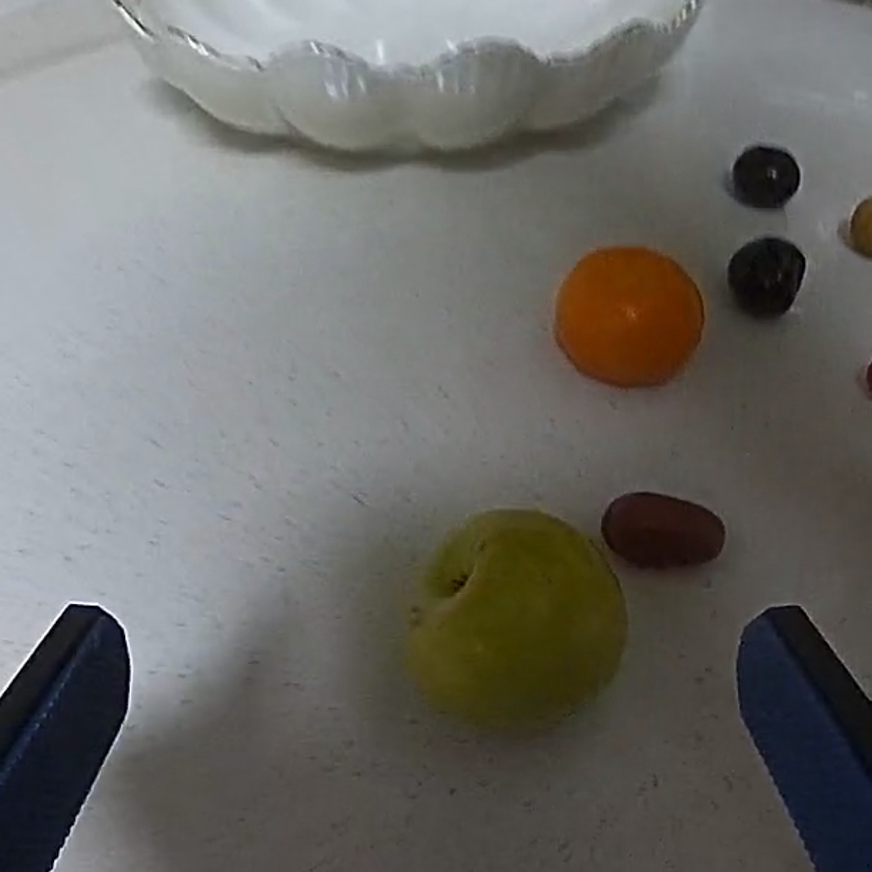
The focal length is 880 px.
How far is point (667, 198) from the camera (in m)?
0.350
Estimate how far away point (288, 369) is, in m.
0.277
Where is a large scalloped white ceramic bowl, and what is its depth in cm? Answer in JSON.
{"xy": [366, 24], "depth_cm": 47.2}
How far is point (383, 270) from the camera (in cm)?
31.5
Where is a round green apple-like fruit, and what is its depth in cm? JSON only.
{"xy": [516, 616], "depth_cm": 16.6}
